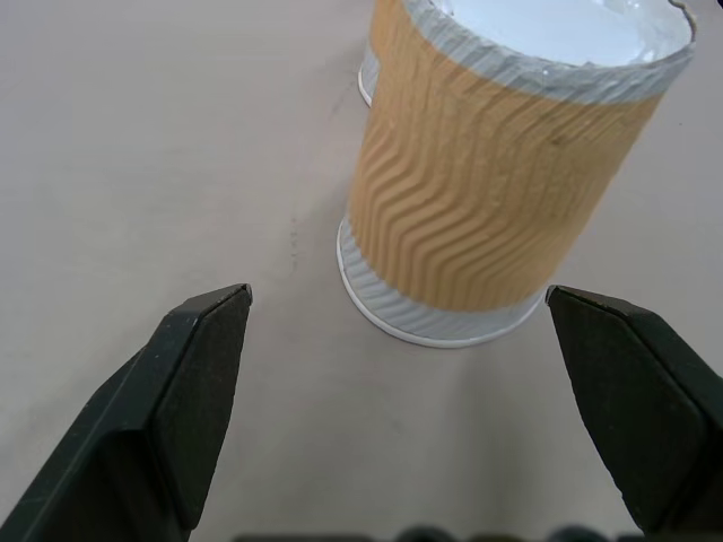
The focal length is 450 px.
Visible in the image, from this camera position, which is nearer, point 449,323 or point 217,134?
point 449,323

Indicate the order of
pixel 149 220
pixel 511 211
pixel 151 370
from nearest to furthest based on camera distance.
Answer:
pixel 151 370
pixel 511 211
pixel 149 220

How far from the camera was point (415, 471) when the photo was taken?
0.106 meters

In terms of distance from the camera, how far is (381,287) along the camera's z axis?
0.415ft

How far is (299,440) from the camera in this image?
107mm

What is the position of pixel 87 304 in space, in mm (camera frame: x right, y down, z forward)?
(-76, 9, 123)

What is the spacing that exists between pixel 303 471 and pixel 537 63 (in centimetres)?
9.5

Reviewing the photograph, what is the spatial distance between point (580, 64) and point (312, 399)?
0.301 ft

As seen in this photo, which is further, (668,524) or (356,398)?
(356,398)

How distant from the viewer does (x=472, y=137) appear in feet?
0.267

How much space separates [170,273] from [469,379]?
9.0 cm

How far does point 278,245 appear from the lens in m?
0.139

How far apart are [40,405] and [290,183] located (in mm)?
95

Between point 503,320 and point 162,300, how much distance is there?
9.6 centimetres

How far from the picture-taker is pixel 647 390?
6.8 centimetres

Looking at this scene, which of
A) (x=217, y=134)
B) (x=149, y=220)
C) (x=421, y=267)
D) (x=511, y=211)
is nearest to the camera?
(x=511, y=211)

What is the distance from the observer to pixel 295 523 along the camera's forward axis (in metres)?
0.096

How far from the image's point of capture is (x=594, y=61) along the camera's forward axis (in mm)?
72

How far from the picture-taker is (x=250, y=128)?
0.542ft

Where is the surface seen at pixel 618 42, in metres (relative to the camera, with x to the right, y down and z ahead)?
(0.044, -0.040, 0.075)

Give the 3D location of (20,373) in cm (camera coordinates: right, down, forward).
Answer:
(-8.6, 2.5, 11.1)

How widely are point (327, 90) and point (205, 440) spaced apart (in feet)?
0.491

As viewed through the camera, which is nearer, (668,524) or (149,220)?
(668,524)
